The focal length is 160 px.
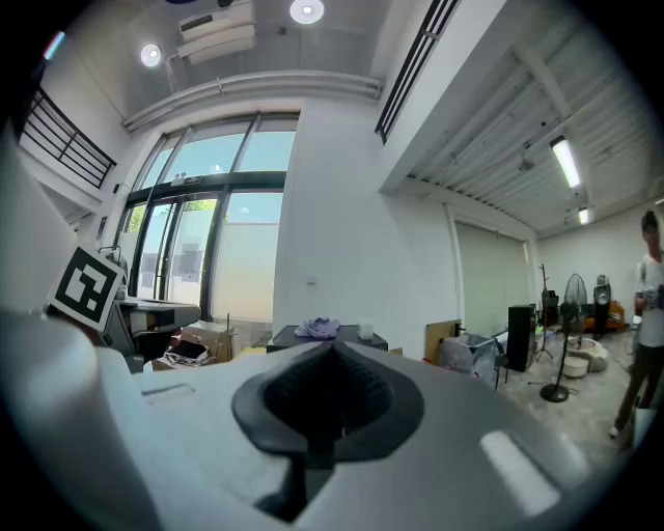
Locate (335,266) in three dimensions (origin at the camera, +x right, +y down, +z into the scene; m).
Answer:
(0.017, 0.009, 1.565)

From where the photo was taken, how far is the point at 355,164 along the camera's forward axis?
180.3 centimetres

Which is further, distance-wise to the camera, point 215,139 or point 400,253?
point 215,139

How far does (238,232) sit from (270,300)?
3.142 feet

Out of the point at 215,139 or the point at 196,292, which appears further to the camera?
the point at 215,139

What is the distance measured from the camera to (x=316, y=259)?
61.14 inches

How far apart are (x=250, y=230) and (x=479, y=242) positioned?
3.469 m

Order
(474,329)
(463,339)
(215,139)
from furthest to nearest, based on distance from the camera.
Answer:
1. (215,139)
2. (474,329)
3. (463,339)

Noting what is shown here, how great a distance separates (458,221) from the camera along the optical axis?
200.9 cm

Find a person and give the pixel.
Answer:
[649, 312]

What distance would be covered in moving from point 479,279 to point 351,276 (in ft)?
6.922

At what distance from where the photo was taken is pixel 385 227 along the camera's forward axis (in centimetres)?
170.4

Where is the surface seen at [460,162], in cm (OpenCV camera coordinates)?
(149.6, -122.2, 137.0)

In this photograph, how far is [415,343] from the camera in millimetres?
1531

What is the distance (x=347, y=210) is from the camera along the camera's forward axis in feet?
5.512

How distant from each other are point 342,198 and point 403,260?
96.8cm

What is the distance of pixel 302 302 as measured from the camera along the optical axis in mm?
1474

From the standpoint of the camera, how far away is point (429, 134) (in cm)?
95.0
